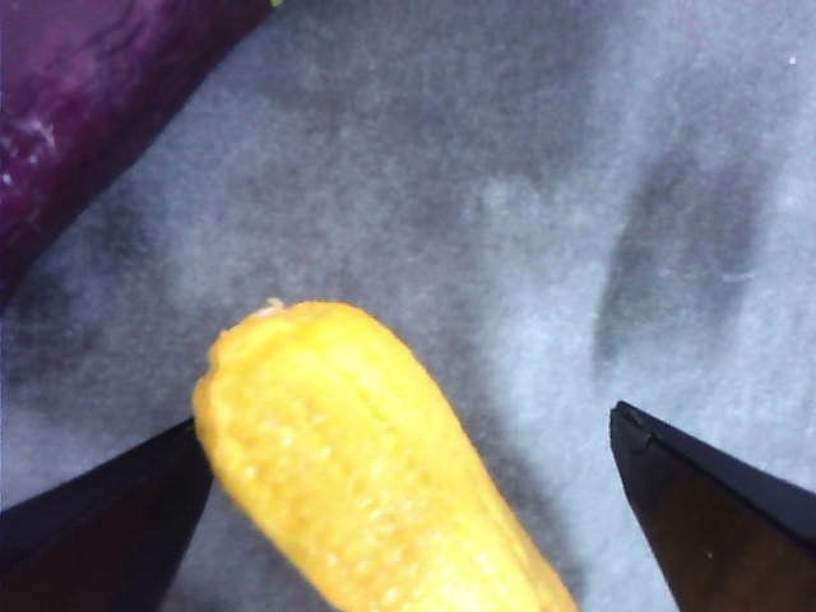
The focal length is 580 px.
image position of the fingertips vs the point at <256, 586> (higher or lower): Higher.
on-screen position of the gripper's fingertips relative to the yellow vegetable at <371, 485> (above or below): Above.
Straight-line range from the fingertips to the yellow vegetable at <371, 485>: 28 mm.
